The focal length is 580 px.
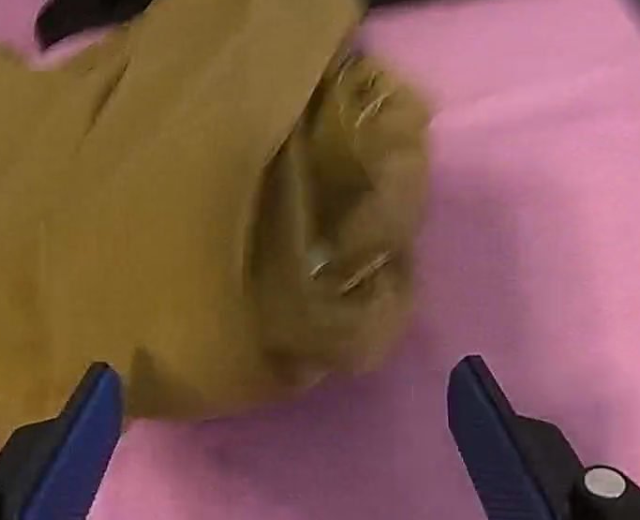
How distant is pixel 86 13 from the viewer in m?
0.425

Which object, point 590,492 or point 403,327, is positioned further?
point 403,327

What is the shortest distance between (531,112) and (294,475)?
0.500 feet

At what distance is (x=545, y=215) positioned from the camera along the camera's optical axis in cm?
17.9

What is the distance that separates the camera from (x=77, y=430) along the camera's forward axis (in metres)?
0.090

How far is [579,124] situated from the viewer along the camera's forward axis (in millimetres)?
193

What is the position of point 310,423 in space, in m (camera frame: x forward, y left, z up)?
(0.171, 0.002, -0.050)

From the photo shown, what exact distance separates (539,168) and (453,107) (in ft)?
0.157

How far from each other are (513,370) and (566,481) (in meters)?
0.080

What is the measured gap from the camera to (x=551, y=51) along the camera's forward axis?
0.217 meters

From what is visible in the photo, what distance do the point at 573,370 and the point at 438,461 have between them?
45 millimetres

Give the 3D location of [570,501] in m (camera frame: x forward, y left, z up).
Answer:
(0.075, -0.037, -0.036)

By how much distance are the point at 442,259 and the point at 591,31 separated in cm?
12.6

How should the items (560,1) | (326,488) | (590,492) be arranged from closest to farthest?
(590,492) < (326,488) < (560,1)

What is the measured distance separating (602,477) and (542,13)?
8.55 inches

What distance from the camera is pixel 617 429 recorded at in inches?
5.36

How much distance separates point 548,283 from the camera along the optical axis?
0.167 meters

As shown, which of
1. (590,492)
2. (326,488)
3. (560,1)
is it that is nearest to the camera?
(590,492)

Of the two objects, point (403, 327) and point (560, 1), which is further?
point (560, 1)

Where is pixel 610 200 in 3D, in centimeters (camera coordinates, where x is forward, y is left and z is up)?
(17.2, -9.5, 1.8)

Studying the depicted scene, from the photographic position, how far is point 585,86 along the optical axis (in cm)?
20.1

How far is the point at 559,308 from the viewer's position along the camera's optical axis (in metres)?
0.161
